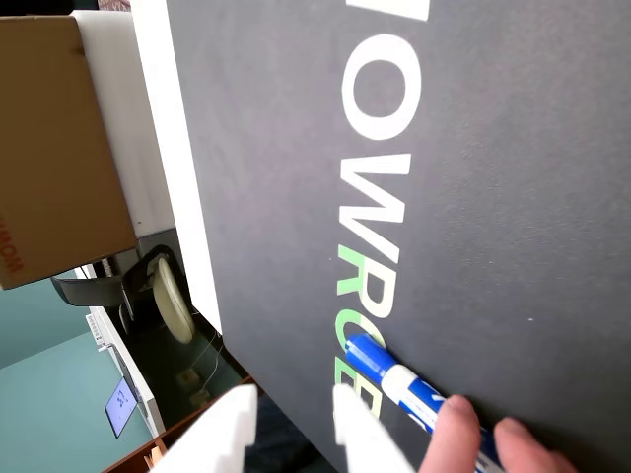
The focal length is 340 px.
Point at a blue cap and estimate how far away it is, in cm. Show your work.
Position in the image: (367, 355)
Opposite edges: (347, 339), (385, 371)
Apparent size = √((385 − 347)² + (371 − 339)²) = 50 px
Physical size ≈ 2.8 cm
Distance from the camera = focal length × physical size / apparent size = 340 × 2.8 / 50 = 19.0 cm
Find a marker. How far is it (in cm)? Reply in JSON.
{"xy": [406, 389], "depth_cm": 16.8}
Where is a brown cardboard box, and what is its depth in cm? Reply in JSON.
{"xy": [64, 217], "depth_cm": 63.1}
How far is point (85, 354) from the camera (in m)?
2.638
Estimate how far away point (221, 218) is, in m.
0.294
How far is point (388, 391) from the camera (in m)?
0.175
